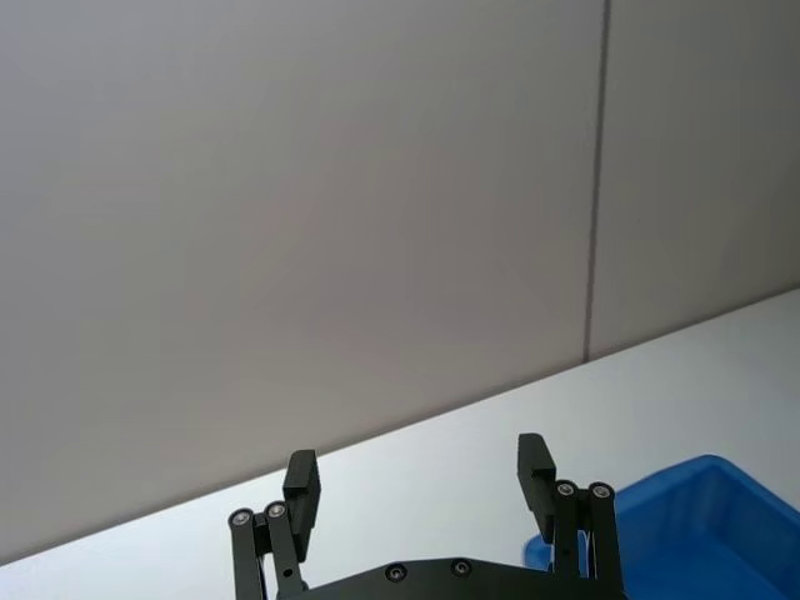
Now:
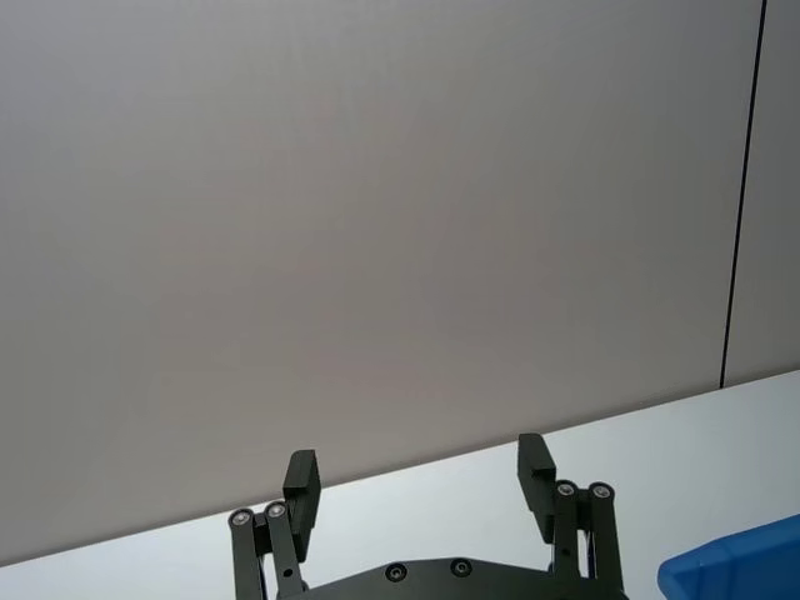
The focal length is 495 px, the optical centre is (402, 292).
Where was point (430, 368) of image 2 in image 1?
[303, 364]
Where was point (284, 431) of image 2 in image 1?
[141, 445]
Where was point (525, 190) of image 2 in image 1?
[393, 176]
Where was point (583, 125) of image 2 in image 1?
[448, 110]
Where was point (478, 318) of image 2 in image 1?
[351, 309]
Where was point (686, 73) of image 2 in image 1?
[543, 62]
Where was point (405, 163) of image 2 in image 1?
[262, 145]
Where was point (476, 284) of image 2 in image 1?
[347, 274]
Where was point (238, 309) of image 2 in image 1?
[72, 312]
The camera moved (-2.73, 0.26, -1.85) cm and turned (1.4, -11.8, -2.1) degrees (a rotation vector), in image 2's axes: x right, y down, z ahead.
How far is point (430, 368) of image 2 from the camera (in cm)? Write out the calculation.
Match in image 1: (303, 364)
Lens distortion: small
Without the rotation = (303, 364) rotated by (-1.4, 11.8, 2.1) degrees = (403, 373)
Parallax in x = 403 − 430 = -27 px
Pixels from centre = 403 − 402 = 1 px
Depth = (focal length × move right − pixels from centre × move ahead) / parallax = (495 × (-2.73) − 1 × (-1.85)) / (-27) = (-1351.35 − (-1.85)) / (-27) = -1349.5 / (-27) = 50.0 cm
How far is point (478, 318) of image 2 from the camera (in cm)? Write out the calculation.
Match in image 1: (351, 309)
Lens distortion: small
Without the rotation = (351, 309) rotated by (-1.4, 11.8, 2.1) degrees = (452, 321)
Parallax in x = 452 − 478 = -26 px
Pixels from centre = 452 − 402 = 50 px
Depth = (focal length × move right − pixels from centre × move ahead) / parallax = (495 × (-2.73) − 50 × (-1.85)) / (-26) = (-1351.35 − (-92.5)) / (-26) = -1258.85 / (-26) = 48.4 cm
